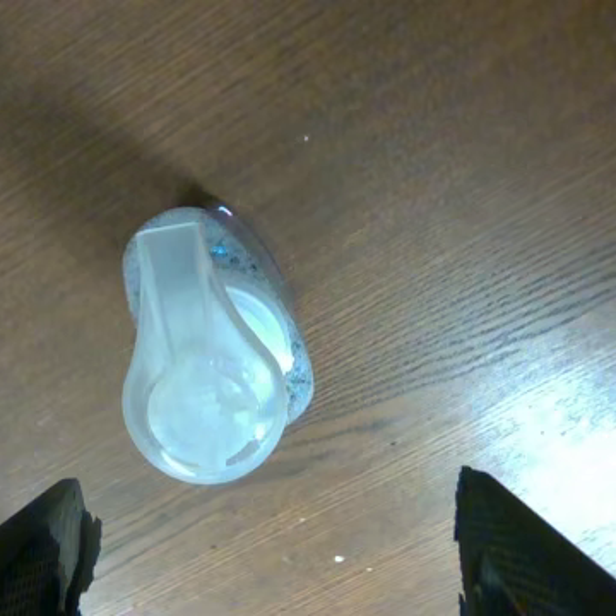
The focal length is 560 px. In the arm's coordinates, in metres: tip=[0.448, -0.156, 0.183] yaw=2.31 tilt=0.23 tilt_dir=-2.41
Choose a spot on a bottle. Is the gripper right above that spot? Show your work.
Bottle: pixel (221, 377)
Where the gripper would land: (247, 447)
Error right in the picture ~ -0.006 m
Error up in the picture ~ 0.016 m
Picture right, in the arm's axes = (cos(yaw), sin(yaw)) = (cos(2.31), sin(2.31)) = (-0.674, 0.739)
Picture up, in the arm's axes = (-sin(yaw), cos(yaw)) = (-0.739, -0.674)
Move = error right * picture right + error up * picture up = -0.006 * (-0.674, 0.739) + 0.016 * (-0.739, -0.674) = (-0.008, -0.015) m
Goal = tip + move = (0.448, -0.156) + (-0.008, -0.015) = (0.440, -0.171) m
Distance to move = sqrt((-0.008)**2 + (-0.015)**2) = 0.017 m
Lined up (within 0.02 m)? 0.017 < 0.02, so yes
